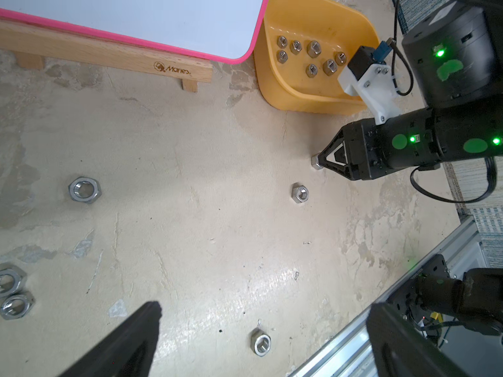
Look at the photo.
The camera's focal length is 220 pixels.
Q1. Looking at this image, would you say the wooden stand located at (34, 42) sits to the right of the gripper? Return JSON.
A1. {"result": false}

Q2. left or right: which way should the hex nut located at (16, 305) move to be centred horizontally in the shot? Return JSON.
A2. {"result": "right"}

Q3. Toward which side of the image, left or right, must the larger nut located at (12, 275) move to be horizontally centred? Return JSON.
A3. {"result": "right"}

Q4. Assuming the wooden stand located at (34, 42) stays put, should the hex nut located at (16, 305) be carried down or up in the picture to reach it? Return JSON.
A4. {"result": "up"}

